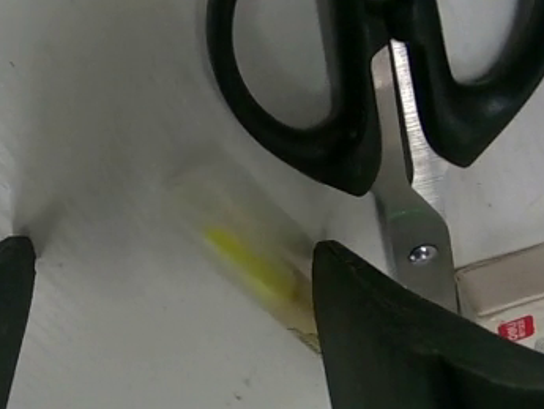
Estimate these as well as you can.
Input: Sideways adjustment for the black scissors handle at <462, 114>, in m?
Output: right by 0.059 m
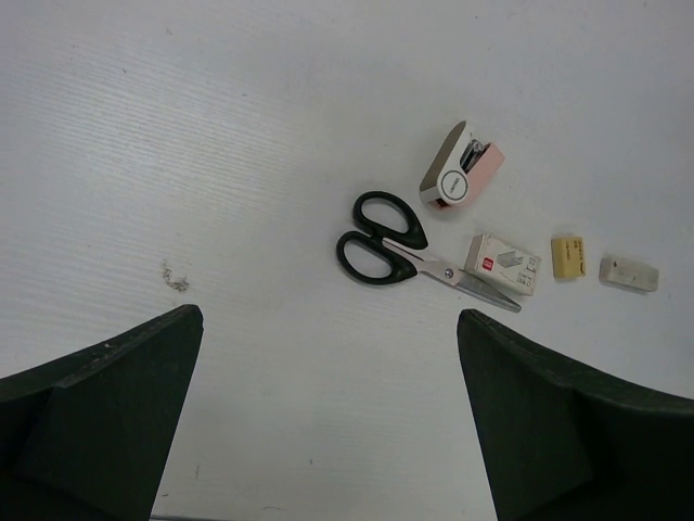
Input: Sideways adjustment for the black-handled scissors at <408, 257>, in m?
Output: right by 0.051 m
